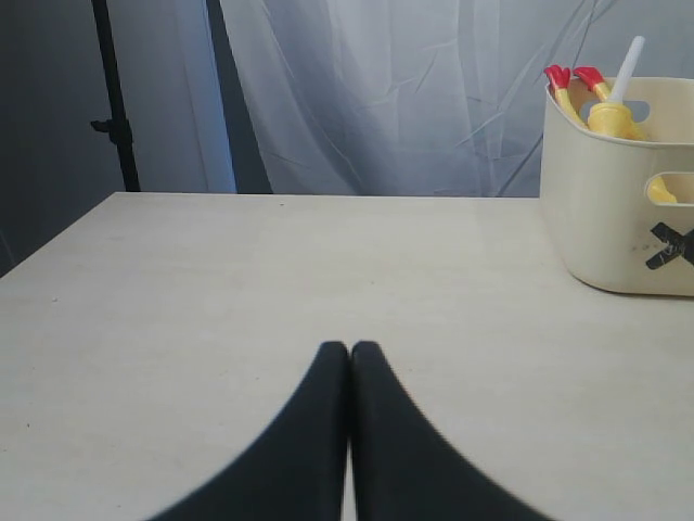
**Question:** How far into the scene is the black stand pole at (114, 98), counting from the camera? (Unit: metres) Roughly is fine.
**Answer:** 0.79 metres

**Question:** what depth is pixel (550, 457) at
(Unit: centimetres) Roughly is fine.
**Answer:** 33 centimetres

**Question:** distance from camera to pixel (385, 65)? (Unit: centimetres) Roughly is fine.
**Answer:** 80 centimetres

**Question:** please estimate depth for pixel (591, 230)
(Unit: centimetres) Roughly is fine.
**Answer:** 47 centimetres

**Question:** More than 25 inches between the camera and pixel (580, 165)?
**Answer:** No

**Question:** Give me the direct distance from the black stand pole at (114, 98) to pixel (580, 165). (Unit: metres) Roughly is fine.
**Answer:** 0.65 metres

